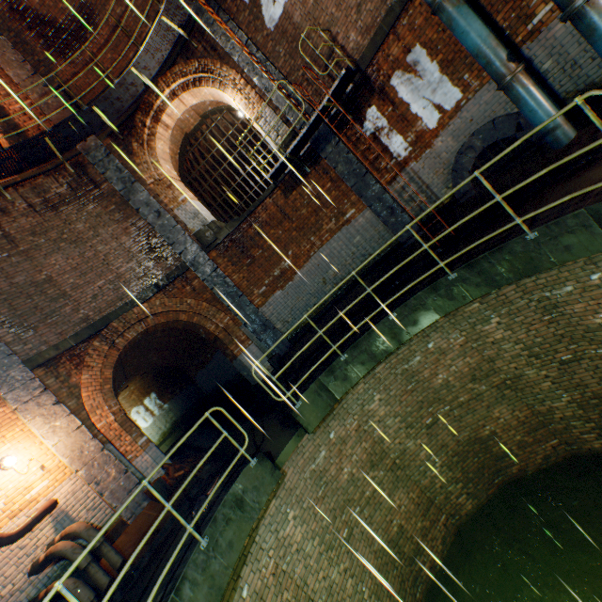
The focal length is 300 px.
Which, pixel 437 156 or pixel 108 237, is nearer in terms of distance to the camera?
pixel 437 156

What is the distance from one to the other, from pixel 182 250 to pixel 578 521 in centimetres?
1263

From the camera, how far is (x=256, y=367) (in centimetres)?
987

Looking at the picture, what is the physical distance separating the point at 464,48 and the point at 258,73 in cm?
541

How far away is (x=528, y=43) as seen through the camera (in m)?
5.73

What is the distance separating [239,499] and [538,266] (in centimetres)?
632

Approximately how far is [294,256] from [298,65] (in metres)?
5.36

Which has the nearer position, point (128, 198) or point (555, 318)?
point (555, 318)

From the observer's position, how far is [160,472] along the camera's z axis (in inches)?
299

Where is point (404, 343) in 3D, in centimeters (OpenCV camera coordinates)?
(239, 98, 693)

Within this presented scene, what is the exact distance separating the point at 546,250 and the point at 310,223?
653cm

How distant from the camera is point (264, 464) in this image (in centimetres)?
580

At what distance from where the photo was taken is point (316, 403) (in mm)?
6625

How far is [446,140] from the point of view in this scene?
7.56 metres

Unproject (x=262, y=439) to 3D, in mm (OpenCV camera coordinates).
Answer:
(-893, 3252, 7055)

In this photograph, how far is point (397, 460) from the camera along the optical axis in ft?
23.5

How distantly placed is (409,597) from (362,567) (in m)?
1.37

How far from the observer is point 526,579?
7316mm

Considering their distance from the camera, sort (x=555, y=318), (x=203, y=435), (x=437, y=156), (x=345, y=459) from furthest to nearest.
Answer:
(x=203, y=435) → (x=437, y=156) → (x=345, y=459) → (x=555, y=318)

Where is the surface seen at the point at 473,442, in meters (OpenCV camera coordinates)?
(4.11, 3.37, 7.17)

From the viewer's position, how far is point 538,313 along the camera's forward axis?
5.58 meters

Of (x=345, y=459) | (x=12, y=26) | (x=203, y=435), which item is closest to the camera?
(x=345, y=459)

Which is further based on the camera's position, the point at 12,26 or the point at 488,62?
the point at 12,26
